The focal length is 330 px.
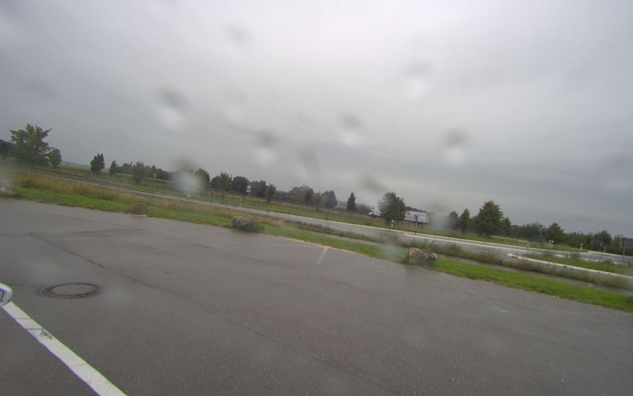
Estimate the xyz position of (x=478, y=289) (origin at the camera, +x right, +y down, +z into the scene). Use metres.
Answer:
(3.61, 1.79, 7.33)

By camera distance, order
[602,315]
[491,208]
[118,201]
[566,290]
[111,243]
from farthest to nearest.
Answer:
[491,208] → [118,201] → [566,290] → [111,243] → [602,315]

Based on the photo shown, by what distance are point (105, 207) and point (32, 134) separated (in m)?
54.3

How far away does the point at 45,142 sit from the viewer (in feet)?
182

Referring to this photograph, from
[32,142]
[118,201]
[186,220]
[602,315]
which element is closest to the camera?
[602,315]

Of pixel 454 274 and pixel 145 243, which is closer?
pixel 145 243

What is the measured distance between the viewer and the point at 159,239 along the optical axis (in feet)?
28.4

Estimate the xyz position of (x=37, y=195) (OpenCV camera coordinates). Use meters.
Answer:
(-11.84, -0.48, 13.72)

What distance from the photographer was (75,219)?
997 cm

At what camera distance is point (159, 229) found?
10.1 m

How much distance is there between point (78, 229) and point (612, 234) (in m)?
96.5

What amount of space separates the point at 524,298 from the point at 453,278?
1.63 m

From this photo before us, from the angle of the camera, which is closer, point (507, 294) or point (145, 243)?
point (507, 294)

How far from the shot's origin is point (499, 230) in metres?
47.7

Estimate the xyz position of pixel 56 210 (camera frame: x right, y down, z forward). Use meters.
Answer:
(-8.98, 0.13, 11.18)

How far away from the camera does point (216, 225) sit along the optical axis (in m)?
12.9

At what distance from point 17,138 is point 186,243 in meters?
60.7

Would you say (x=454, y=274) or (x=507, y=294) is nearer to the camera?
(x=507, y=294)

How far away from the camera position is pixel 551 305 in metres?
6.63

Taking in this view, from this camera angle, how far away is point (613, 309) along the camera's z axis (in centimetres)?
708

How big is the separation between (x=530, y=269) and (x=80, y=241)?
22.0 metres

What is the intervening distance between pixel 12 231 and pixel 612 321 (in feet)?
40.8

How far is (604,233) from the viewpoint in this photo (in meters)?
73.0
